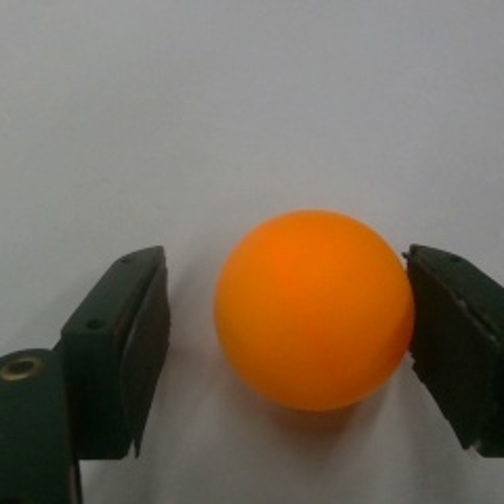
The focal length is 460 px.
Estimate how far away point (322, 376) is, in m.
0.08
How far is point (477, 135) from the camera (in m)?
0.16
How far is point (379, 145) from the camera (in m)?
0.15
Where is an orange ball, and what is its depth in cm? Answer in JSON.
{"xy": [311, 309], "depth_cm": 7.7}
